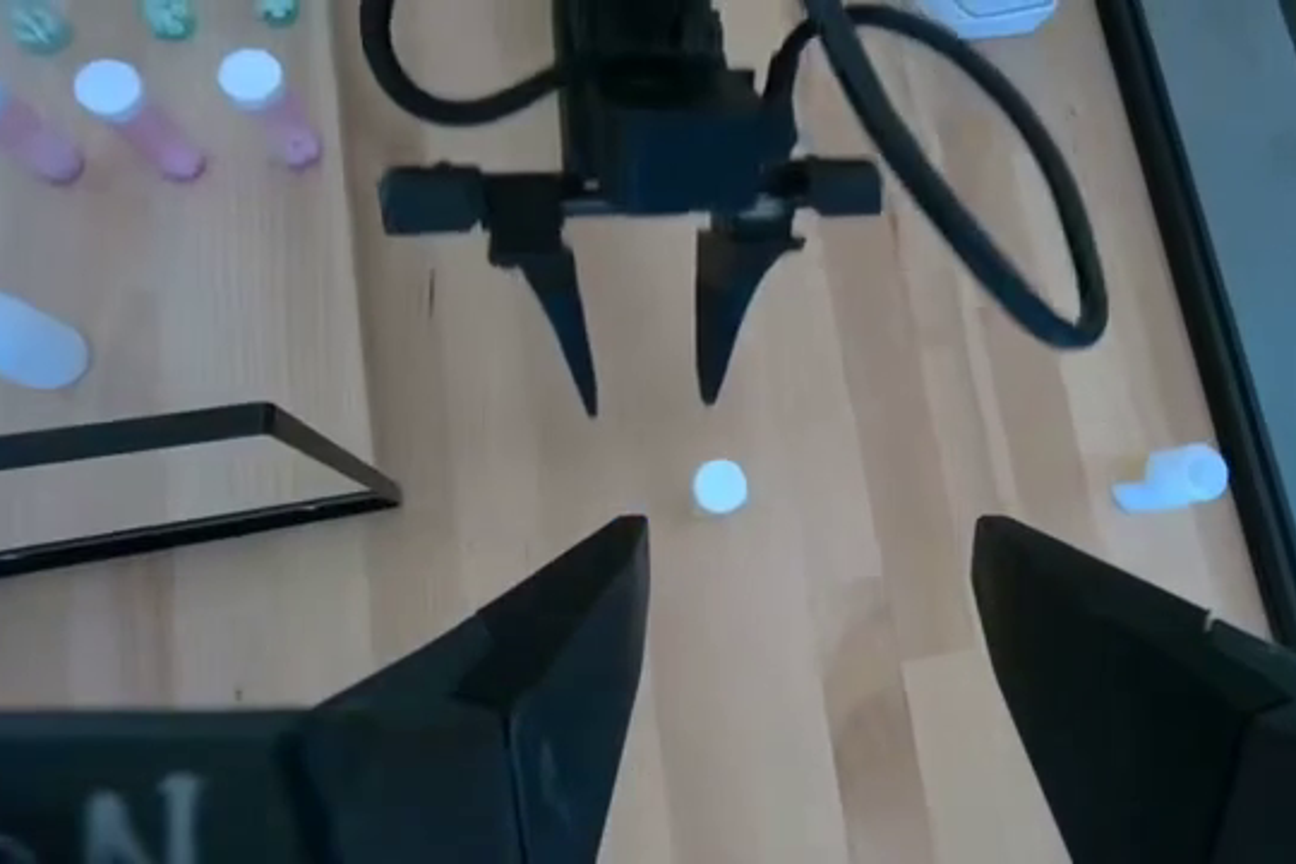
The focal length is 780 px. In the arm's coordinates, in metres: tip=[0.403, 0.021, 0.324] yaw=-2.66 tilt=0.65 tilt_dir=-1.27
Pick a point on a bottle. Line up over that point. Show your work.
Bottle: at (20, 346)
Where the gripper would land: (663, 625)
Gap right in the image ≈ -0.286 m
Gap up in the image ≈ 0.110 m
Image right, in the arm's axes = (cos(yaw), sin(yaw)) = (cos(-2.66), sin(-2.66)) = (-0.886, -0.463)
Image up, in the arm's axes = (-sin(yaw), cos(yaw)) = (0.463, -0.886)
Move = gap right × image right + gap up × image up = -0.286 × (-0.886, -0.463) + 0.110 × (0.463, -0.886) = (0.304, 0.035) m
New position = tip + move = (0.403, 0.021) + (0.304, 0.035) = (0.707, 0.056) m
Distance to move = √(0.304² + 0.035²) = 0.306 m
Lined up to begin with (within 0.02 m)? 0.306 ≥ 0.02, so no
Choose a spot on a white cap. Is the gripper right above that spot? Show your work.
White cap: at (111, 92)
Where the gripper would land: (663, 625)
Gap right in the image ≈ -0.255 m
Gap up in the image ≈ 0.220 m
Image right, in the arm's axes = (cos(yaw), sin(yaw)) = (cos(-2.66), sin(-2.66)) = (-0.886, -0.463)
Image up, in the arm's axes = (-sin(yaw), cos(yaw)) = (0.463, -0.886)
Move = gap right × image right + gap up × image up = -0.255 × (-0.886, -0.463) + 0.220 × (0.463, -0.886) = (0.328, -0.077) m
New position = tip + move = (0.403, 0.021) + (0.328, -0.077) = (0.731, -0.056) m
Distance to move = √(0.328² + (-0.077)²) = 0.337 m
Lined up (within 0.02 m)? 0.337 ≥ 0.02, so no
